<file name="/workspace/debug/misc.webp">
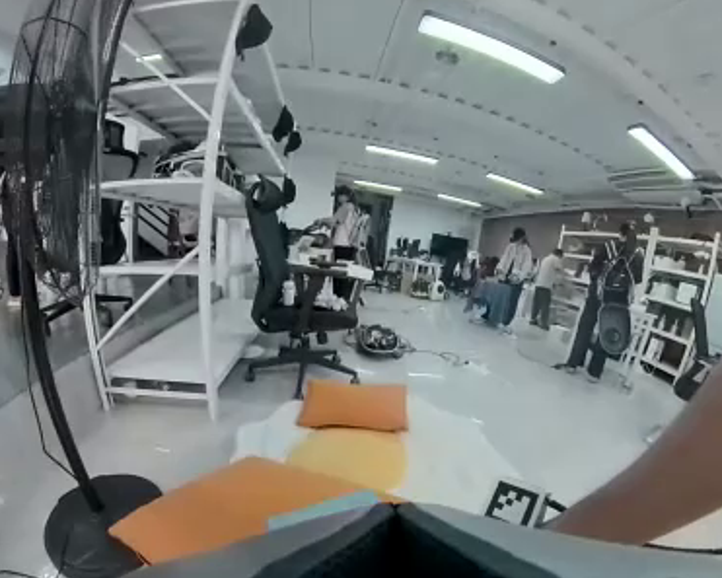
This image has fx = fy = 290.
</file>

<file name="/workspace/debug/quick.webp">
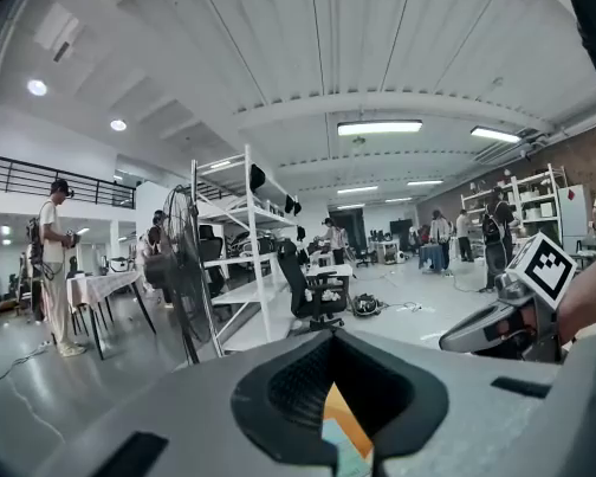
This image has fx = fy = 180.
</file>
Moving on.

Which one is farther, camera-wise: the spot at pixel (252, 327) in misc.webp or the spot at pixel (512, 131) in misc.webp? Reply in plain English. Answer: The farther one is the spot at pixel (512, 131) in misc.webp.
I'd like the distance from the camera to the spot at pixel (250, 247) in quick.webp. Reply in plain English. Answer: It's about 1.81 meters away.
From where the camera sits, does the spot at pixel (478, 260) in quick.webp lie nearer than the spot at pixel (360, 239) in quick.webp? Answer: Yep.
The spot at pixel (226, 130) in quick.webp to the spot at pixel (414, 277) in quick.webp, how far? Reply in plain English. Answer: 4.51 meters
